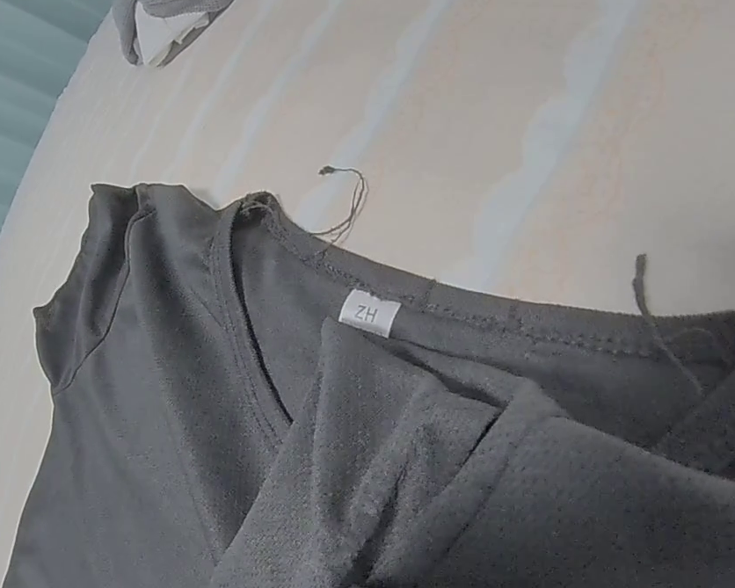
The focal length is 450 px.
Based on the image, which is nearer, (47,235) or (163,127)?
(163,127)

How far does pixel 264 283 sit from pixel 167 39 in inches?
12.03

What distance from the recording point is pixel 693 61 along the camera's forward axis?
0.105 m

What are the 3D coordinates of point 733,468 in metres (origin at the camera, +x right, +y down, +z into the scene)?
(0.070, 0.030, 0.069)

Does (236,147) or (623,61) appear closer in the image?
(623,61)

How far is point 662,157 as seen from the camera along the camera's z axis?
0.341 feet

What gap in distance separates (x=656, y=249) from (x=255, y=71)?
23.5 cm

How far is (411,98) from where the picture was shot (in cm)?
16.7

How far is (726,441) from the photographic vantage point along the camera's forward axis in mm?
71

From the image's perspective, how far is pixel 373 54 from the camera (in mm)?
190

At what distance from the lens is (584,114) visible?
0.399 feet

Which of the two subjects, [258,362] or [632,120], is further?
[258,362]

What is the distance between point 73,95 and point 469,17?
101.5 cm

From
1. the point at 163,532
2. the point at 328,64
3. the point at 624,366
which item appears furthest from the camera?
the point at 328,64

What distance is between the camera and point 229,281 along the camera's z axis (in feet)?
0.573

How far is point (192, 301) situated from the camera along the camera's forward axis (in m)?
0.193

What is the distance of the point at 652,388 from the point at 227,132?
0.238m

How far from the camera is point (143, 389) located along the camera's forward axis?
0.208 meters

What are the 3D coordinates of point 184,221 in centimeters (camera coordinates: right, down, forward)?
(-8.4, -3.5, 20.2)

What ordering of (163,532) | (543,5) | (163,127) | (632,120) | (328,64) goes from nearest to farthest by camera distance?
(632,120) < (543,5) < (163,532) < (328,64) < (163,127)

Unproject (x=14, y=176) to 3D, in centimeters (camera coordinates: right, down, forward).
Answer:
(-109.4, -41.0, 118.7)

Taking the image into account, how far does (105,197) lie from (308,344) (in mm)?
217

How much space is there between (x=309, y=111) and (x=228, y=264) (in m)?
0.083
